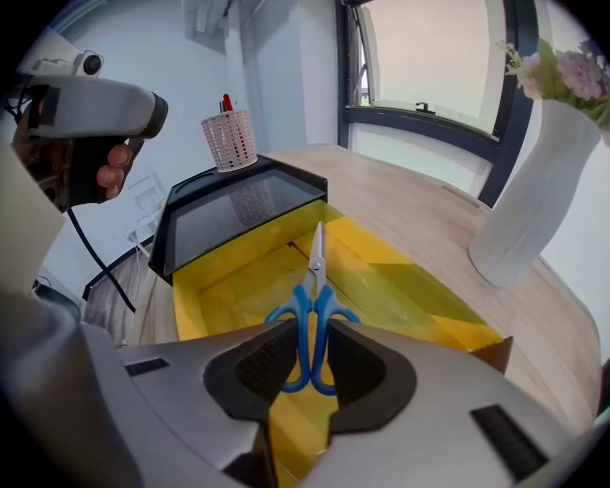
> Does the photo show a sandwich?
no
> Find any handles. Give the pixel, then the depth in mm.
(302, 326), 106 millimetres
> Now determine: pixel (337, 122) or pixel (308, 200), which is farther from the camera? Answer in a sentence.
Of pixel (337, 122) and pixel (308, 200), the one farther from the camera is pixel (337, 122).
> Which has the lower depth value, pixel (396, 127) or pixel (184, 181)? Answer in a sentence.
Checking pixel (396, 127) against pixel (184, 181), the one with less depth is pixel (184, 181).
